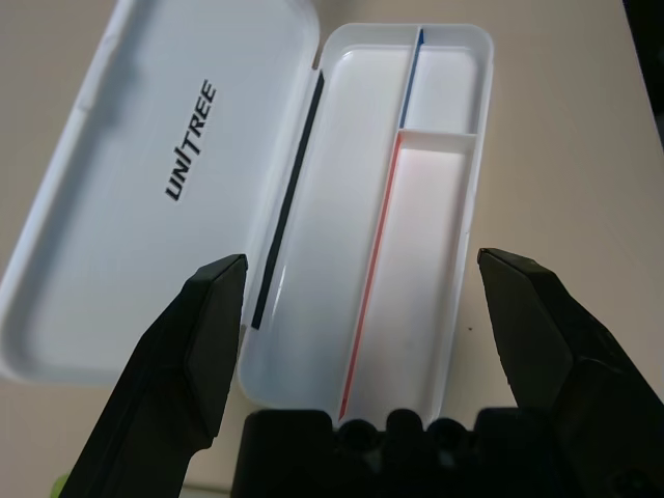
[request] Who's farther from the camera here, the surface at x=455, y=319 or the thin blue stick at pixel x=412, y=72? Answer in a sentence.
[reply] I'd go with the thin blue stick at pixel x=412, y=72.
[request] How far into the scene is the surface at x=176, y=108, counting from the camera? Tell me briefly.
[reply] Maybe 6.3 inches.
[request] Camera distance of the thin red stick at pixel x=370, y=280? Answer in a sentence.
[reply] It's roughly 7.3 inches from the lens.
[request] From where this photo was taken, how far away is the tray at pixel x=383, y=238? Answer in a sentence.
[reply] The tray at pixel x=383, y=238 sits about 7.5 inches away.
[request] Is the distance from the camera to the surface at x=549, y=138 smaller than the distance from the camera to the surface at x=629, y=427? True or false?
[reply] false
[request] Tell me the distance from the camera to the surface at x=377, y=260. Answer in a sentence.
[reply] I'd say 7.4 inches.
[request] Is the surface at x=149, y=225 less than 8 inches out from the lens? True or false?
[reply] true
